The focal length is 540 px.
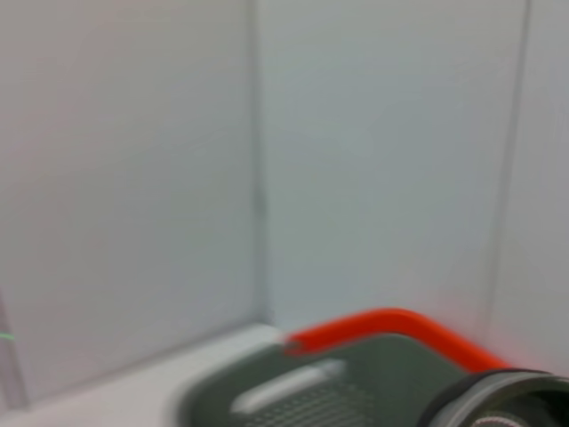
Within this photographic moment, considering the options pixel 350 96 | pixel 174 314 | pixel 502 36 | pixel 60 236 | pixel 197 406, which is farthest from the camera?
pixel 174 314

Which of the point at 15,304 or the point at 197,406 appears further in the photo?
the point at 15,304

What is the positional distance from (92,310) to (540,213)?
0.577m

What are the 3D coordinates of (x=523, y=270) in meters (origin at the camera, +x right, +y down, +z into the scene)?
(0.178, 0.043, 0.414)

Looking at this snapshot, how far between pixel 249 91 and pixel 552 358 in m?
0.474

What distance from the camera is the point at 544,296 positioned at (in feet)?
1.322

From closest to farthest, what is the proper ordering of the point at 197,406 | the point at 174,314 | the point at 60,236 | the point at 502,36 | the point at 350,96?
1. the point at 502,36
2. the point at 197,406
3. the point at 350,96
4. the point at 60,236
5. the point at 174,314

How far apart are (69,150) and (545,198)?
1.706 ft

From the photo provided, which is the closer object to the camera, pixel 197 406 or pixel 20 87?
pixel 197 406

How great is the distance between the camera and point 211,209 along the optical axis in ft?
2.523

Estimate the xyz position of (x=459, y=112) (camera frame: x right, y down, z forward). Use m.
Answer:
(0.136, -0.083, 0.437)

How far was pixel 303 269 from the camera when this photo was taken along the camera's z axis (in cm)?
69.0

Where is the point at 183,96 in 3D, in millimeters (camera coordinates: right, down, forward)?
(-136, -152, 691)

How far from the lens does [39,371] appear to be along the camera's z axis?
28.42 inches

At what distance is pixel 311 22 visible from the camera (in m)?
0.571

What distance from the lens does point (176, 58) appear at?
66.9cm

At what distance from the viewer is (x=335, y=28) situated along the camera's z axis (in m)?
0.541

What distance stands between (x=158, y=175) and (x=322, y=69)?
0.271 m

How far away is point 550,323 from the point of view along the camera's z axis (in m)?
0.403

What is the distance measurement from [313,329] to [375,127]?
0.662 feet

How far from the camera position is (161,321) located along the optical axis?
789 millimetres

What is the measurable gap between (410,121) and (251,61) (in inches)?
10.96

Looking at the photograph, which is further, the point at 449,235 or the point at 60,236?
the point at 60,236
